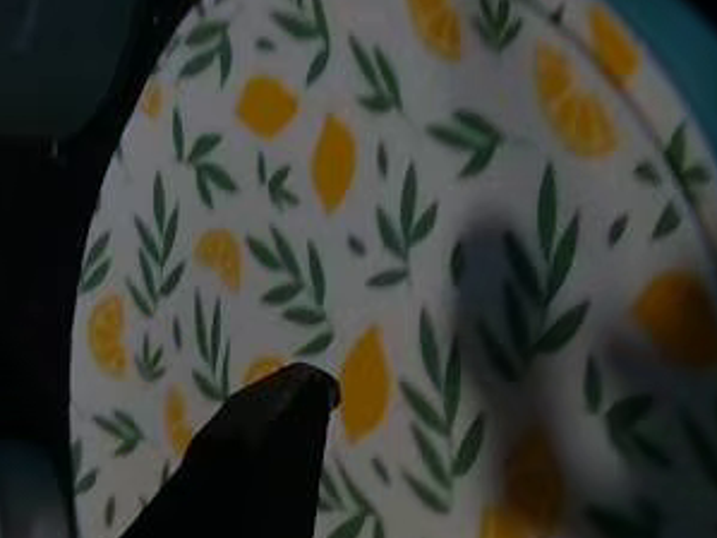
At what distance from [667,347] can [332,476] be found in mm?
83

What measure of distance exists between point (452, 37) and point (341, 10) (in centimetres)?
2.8

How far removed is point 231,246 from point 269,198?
0.017 metres

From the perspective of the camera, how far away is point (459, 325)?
0.158 m

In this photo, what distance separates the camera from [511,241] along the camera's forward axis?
0.483 ft

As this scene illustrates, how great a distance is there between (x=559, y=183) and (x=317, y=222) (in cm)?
5.9

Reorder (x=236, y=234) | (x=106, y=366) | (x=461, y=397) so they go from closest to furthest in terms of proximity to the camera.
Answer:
(x=461, y=397)
(x=236, y=234)
(x=106, y=366)

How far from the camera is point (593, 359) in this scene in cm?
13.5

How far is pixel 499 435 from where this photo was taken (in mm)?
153

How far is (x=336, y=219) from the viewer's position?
18.1cm

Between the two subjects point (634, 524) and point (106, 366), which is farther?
point (106, 366)

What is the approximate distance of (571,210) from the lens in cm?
13.7

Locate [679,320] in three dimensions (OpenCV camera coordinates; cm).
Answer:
(4.1, 0.7, 12.1)

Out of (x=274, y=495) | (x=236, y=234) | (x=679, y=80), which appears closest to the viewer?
(x=274, y=495)

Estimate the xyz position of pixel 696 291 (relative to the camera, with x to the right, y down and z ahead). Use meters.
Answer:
(0.043, 0.003, 0.119)

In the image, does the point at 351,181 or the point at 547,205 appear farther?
the point at 351,181

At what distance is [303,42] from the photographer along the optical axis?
183 mm

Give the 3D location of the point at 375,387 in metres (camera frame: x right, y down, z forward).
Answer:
(0.003, 0.021, 0.176)

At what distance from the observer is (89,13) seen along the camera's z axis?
295mm

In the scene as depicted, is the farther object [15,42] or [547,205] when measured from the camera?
[15,42]

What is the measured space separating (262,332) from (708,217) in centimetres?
10.6

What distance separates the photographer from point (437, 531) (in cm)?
16.6
